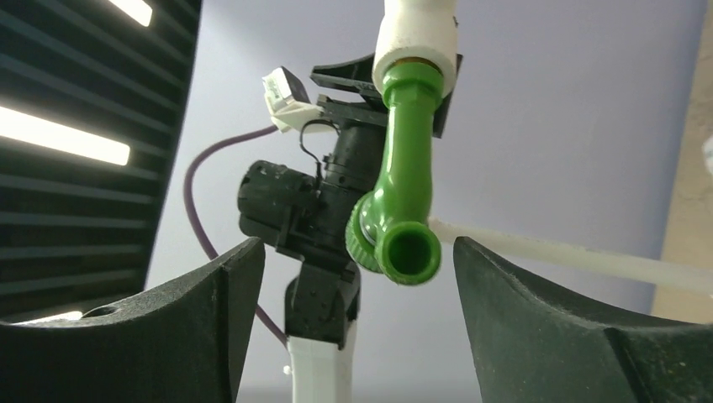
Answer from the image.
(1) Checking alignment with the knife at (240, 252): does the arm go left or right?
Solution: not found
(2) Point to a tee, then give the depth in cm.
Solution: (417, 34), 15.4 centimeters
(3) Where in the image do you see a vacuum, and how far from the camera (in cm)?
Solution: no vacuum visible
